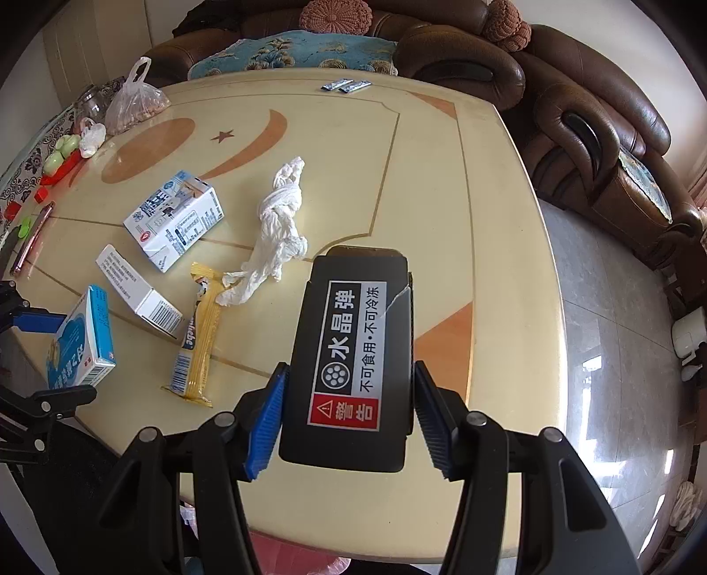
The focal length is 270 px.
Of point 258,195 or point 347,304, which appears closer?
point 347,304

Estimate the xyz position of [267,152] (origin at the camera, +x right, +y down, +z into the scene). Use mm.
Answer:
(-105, -184, 296)

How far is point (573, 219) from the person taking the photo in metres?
0.984

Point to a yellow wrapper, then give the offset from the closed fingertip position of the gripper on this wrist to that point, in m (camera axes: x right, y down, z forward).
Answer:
(201, 336), offset (-0.103, -0.010, 0.037)

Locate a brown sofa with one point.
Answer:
(597, 124)

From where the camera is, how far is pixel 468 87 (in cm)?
68.3

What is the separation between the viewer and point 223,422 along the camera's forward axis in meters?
0.069

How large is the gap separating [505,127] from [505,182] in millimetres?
233

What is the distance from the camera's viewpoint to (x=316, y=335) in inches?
4.50

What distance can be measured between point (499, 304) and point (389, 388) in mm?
168

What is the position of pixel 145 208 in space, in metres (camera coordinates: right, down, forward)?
(-0.197, -0.087, 0.195)

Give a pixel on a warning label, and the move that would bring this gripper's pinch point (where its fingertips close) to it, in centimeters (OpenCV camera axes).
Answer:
[358,354], offset (0.2, -1.4, -2.0)

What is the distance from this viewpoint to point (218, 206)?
225 mm

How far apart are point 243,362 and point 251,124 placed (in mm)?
355

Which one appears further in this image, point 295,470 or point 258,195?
point 258,195

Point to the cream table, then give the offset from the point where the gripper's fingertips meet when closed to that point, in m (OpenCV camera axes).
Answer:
[442, 177], offset (0.109, -0.181, 0.160)

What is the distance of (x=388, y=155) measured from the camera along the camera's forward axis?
0.302 metres

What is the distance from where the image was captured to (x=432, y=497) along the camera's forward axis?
147mm

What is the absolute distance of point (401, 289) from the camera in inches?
4.81

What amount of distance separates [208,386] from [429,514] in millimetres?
186

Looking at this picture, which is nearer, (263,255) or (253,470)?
(253,470)

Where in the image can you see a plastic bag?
(133, 102)
